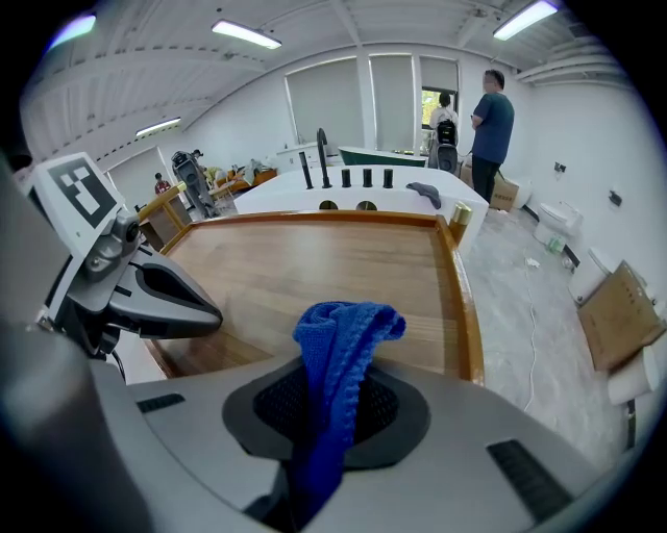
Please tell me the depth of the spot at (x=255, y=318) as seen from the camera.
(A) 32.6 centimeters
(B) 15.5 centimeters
(B) 15.5 centimeters
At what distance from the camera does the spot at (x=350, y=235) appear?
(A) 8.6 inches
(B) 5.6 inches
(A) 8.6 inches
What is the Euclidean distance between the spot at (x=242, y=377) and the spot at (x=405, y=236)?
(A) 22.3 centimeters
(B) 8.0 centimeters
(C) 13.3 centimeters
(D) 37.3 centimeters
(A) 22.3 centimeters
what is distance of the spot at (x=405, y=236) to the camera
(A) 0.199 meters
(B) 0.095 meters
(A) 0.199 meters
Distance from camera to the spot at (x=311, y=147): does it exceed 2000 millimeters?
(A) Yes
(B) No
(A) Yes
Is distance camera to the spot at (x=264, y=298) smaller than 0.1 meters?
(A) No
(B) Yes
(A) No
